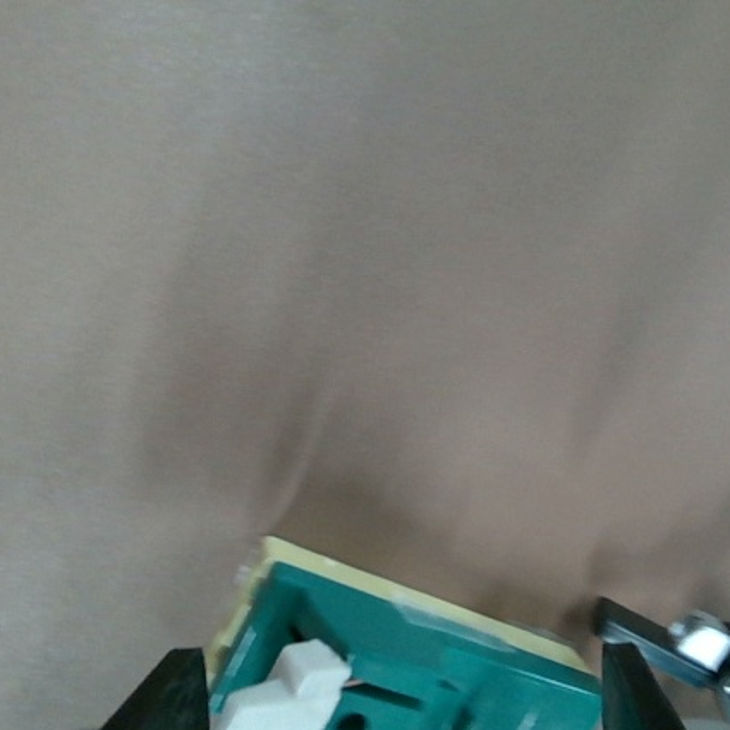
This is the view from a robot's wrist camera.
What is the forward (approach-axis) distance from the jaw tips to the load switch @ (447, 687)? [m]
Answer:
0.021 meters.
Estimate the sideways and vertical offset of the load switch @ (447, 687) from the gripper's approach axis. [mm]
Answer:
10 millimeters to the right, then 20 millimeters down.
